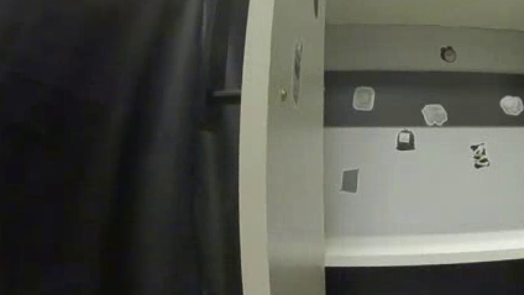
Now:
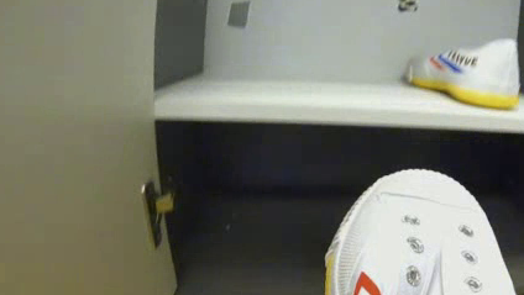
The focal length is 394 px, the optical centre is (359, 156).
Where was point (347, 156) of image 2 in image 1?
[446, 286]
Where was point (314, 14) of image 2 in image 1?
[411, 178]
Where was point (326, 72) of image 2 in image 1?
[424, 219]
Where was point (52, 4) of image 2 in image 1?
[300, 196]
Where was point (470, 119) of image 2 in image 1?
out of view
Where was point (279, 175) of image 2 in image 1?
out of view
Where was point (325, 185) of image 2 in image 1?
out of view
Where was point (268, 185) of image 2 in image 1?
out of view
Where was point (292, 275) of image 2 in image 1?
out of view
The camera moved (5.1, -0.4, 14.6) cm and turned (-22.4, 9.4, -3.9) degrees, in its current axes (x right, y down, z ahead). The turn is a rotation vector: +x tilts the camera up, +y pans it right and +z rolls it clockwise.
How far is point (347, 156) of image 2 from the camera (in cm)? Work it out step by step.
Same point in image 1: (446, 286)
Lens distortion: too large to triangulate
Depth ~ 59.7 cm
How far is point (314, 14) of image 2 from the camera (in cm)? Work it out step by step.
Same point in image 1: (411, 178)
Lens distortion: too large to triangulate
Depth ~ 54.1 cm
